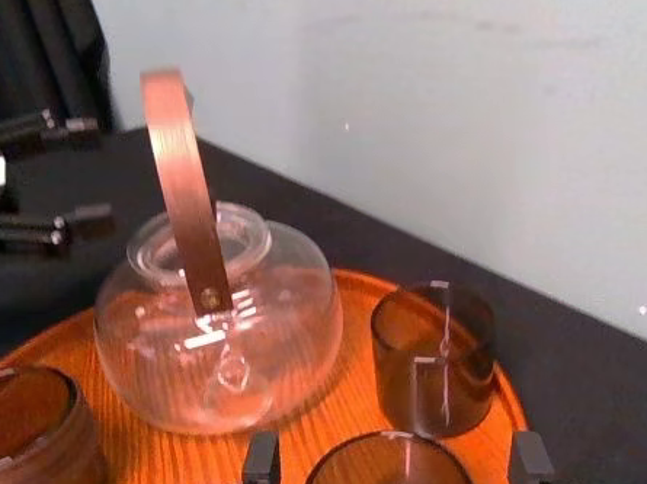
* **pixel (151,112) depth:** 261 millimetres
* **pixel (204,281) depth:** 271 millimetres
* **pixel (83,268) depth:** 523 millimetres
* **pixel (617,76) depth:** 321 millimetres
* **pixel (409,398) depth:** 294 millimetres
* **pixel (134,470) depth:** 310 millimetres
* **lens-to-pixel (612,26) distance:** 314 millimetres
